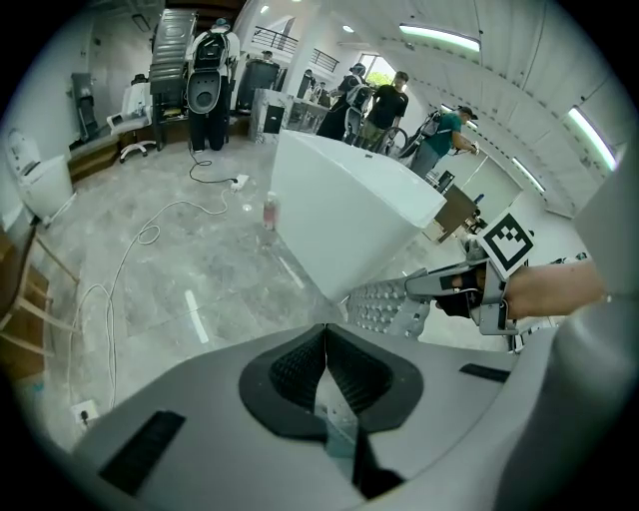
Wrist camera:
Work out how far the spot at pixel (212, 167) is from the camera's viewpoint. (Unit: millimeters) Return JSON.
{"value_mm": 1168}

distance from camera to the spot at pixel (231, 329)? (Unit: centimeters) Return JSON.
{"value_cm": 55}

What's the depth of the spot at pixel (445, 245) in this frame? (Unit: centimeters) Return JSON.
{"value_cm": 209}

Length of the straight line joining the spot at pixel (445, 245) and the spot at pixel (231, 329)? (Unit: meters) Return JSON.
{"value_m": 2.93}

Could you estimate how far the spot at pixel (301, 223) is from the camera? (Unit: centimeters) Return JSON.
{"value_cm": 74}

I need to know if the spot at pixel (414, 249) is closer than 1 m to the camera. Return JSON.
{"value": false}

